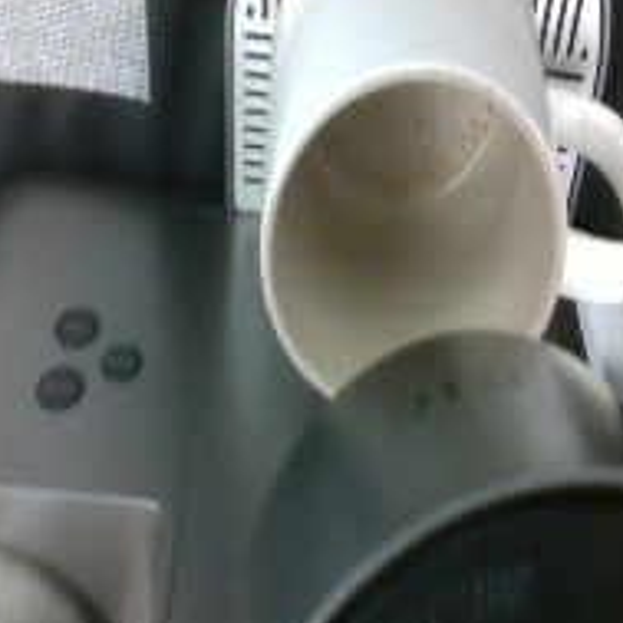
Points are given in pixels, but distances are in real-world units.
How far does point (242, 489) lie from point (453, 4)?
126 millimetres

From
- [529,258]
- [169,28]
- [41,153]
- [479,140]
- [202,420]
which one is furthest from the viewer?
[41,153]

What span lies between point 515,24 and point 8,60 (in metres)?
0.22

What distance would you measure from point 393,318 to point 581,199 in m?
0.11

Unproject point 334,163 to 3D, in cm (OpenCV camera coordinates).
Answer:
(0.9, -4.1, 33.2)

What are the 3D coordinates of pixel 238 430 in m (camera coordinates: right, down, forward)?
(-0.026, 0.028, 0.291)

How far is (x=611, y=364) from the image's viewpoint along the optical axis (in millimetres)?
351

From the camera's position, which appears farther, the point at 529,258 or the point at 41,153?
the point at 41,153

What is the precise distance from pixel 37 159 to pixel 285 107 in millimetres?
166

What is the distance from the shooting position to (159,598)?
256 millimetres

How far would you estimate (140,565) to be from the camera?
283 millimetres

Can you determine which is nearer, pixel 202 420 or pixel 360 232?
pixel 202 420

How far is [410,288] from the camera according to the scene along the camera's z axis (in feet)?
1.02

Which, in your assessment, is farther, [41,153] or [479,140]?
[41,153]

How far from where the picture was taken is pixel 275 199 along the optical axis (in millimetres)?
243

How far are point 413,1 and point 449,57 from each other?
2.6 centimetres

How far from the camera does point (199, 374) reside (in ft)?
1.00

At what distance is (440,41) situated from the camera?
0.759 feet

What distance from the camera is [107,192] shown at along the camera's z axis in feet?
1.19

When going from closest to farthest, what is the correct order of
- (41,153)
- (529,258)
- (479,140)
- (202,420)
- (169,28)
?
(529,258)
(202,420)
(479,140)
(169,28)
(41,153)

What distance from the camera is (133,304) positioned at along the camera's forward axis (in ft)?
1.06

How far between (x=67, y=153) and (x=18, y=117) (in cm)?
2.3

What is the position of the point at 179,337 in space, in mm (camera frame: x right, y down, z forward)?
(-51, 7, 315)
